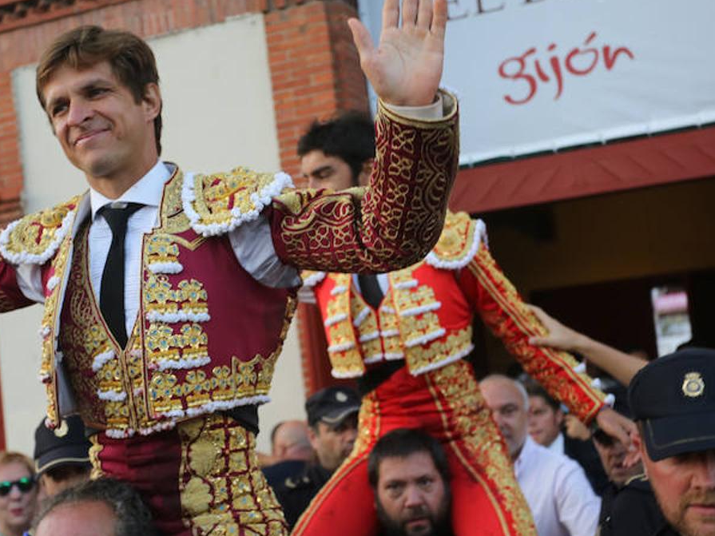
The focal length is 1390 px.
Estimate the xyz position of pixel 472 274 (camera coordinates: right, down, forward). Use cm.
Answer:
(37, 2, 454)

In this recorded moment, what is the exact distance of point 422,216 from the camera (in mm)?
2644

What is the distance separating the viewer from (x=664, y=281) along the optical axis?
49.6 feet

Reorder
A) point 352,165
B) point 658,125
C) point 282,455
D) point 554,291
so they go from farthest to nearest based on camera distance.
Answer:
1. point 554,291
2. point 658,125
3. point 282,455
4. point 352,165

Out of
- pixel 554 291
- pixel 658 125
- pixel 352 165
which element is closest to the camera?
pixel 352 165

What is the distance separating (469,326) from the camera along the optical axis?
4.62 metres

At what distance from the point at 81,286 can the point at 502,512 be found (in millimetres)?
1874

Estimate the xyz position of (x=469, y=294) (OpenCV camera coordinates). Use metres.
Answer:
(0.37, 0.09, 4.59)

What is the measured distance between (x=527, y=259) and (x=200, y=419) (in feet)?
40.4

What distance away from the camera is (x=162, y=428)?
2868 millimetres

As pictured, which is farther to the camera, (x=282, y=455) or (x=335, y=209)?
(x=282, y=455)

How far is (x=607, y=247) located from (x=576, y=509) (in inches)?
374

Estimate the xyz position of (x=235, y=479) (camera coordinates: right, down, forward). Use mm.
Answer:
(-259, 450, 2923)

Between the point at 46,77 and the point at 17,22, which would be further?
the point at 17,22

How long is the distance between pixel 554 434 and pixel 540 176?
3.29 m

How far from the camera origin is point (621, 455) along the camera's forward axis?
5.02m

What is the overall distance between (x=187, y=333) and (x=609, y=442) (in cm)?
242

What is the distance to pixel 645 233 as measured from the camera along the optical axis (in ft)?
48.5

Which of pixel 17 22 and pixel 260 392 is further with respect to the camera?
pixel 17 22

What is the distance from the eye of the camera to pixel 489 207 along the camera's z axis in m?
10.2

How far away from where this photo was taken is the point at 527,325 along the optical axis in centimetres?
450

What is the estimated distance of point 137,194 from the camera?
10.0 feet

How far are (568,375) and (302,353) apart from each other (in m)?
5.75
